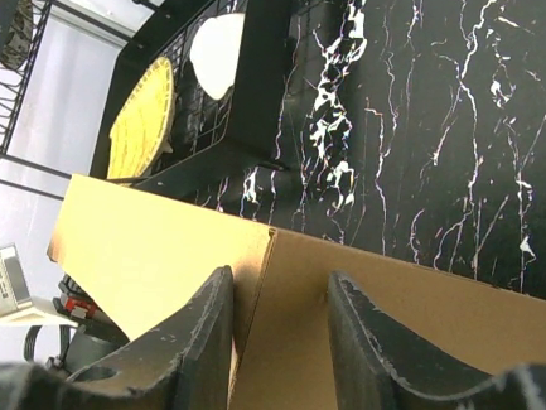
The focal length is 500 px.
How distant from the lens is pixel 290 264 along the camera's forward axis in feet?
0.460

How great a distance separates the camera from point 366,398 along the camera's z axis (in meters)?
0.075

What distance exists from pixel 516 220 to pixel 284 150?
0.245 m

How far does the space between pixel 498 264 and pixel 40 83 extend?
756mm

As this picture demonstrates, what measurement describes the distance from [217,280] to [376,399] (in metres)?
0.073

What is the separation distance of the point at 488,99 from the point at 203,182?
294 millimetres

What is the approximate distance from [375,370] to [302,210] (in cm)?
35.3

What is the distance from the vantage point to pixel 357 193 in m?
0.376

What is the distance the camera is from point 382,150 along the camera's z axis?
36.7 centimetres

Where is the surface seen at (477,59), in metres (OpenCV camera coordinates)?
(0.134, -0.095, 0.319)

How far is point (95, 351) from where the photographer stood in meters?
0.347

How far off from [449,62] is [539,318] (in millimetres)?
192

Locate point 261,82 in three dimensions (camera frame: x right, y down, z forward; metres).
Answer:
(-0.010, -0.110, 0.447)

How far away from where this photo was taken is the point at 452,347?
17.9 centimetres

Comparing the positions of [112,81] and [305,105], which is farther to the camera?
[112,81]

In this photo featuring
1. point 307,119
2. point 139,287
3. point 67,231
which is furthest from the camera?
point 307,119

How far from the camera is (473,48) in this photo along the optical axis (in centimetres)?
32.5

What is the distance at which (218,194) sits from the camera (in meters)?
0.551

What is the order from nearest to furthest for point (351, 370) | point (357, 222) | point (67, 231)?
point (351, 370), point (67, 231), point (357, 222)

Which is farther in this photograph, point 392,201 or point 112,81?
point 112,81

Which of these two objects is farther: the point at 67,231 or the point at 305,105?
the point at 305,105

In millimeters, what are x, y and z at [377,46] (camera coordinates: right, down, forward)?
(86, -130, 403)

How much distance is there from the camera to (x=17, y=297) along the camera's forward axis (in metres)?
0.317
